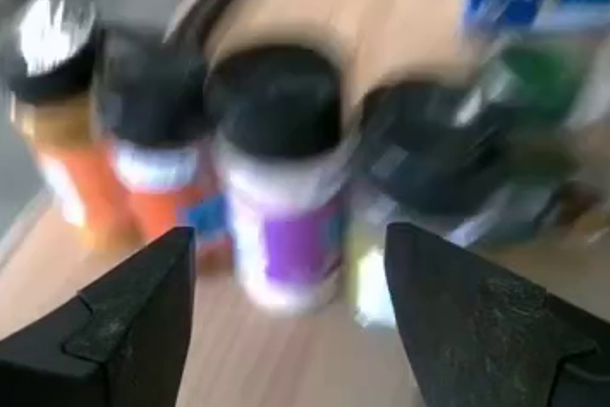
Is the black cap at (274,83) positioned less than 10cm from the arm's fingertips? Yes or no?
yes
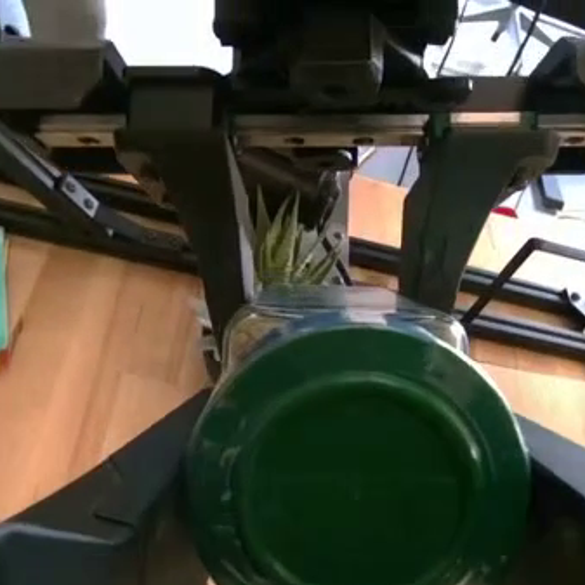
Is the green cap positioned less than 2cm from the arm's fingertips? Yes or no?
no
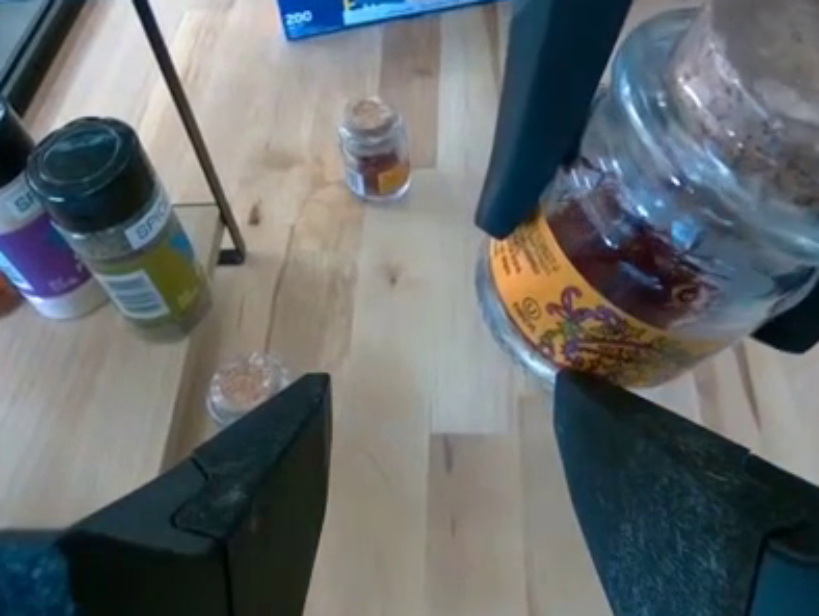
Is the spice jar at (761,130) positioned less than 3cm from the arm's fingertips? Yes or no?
no
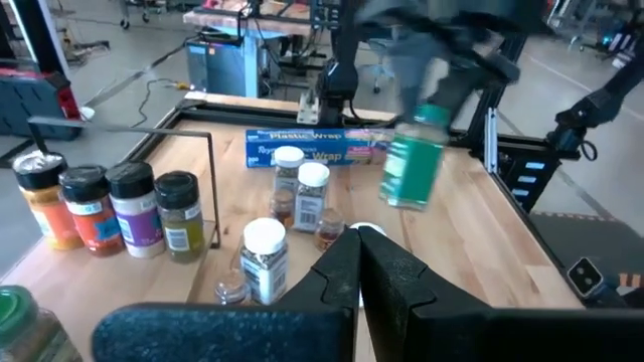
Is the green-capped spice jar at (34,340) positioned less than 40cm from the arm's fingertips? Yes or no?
yes
